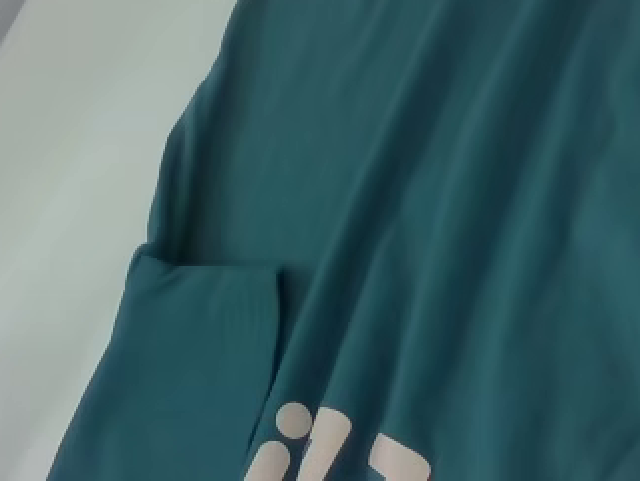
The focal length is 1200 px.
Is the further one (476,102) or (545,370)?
(476,102)

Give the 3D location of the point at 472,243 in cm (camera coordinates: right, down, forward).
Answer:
(5.2, 0.1, 42.1)

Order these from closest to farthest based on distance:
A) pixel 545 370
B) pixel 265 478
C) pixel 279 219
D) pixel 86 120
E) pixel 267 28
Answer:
1. pixel 545 370
2. pixel 265 478
3. pixel 279 219
4. pixel 267 28
5. pixel 86 120

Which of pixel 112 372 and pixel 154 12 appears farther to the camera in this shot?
pixel 154 12

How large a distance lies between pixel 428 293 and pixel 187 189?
0.183m

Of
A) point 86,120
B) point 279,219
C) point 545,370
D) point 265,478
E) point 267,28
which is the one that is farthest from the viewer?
point 86,120

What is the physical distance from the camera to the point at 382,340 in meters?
0.432

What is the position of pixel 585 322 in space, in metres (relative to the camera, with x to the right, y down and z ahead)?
(0.080, 0.025, 0.375)

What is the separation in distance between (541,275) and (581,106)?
2.52 inches

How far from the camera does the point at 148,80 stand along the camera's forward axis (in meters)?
0.695

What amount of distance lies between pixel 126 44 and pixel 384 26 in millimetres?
264

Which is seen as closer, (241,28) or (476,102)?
(476,102)

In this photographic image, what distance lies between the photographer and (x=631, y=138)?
397 mm

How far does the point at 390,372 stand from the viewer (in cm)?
42.4

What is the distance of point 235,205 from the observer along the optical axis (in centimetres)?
54.6

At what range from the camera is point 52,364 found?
624 millimetres

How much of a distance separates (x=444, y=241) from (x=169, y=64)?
30.6cm

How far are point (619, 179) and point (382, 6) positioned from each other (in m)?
0.178

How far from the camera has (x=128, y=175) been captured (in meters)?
0.660

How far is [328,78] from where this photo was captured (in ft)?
1.775

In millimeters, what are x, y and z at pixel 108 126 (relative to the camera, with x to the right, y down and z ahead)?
(-126, -68, 710)

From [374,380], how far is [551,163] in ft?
0.315

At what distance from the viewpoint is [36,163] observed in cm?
76.1
